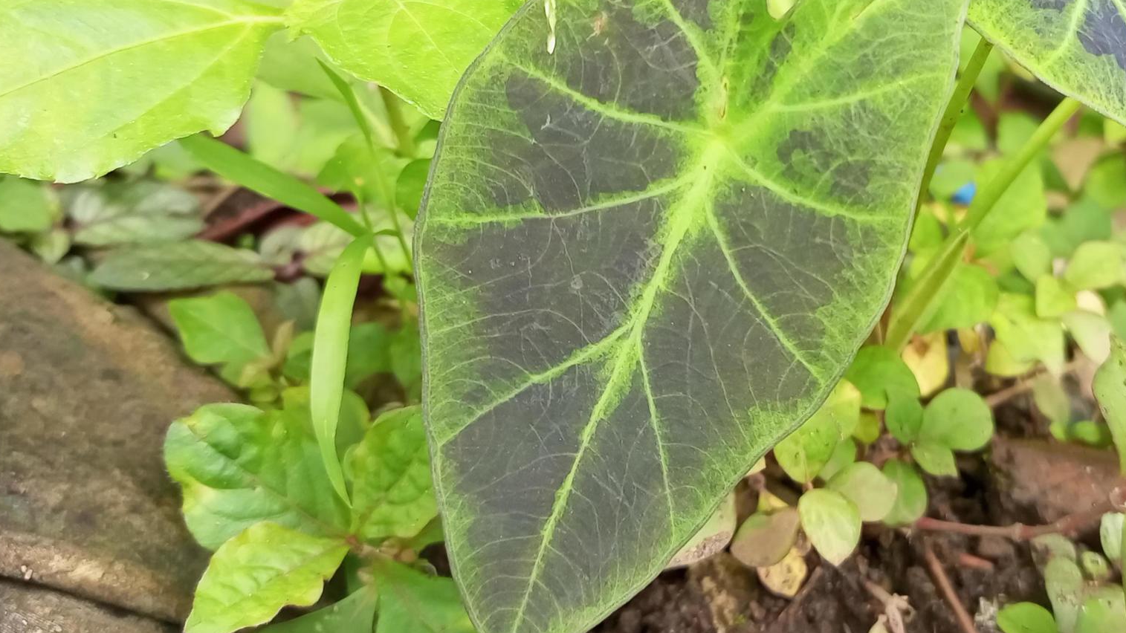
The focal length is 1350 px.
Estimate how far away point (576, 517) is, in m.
0.25
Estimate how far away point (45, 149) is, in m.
0.28
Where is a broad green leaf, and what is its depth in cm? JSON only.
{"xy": [663, 241], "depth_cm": 27.4}
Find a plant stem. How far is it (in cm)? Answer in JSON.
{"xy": [970, 226], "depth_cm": 35.3}
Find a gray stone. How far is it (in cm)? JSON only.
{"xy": [68, 443], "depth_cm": 35.3}
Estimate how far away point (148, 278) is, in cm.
41.3
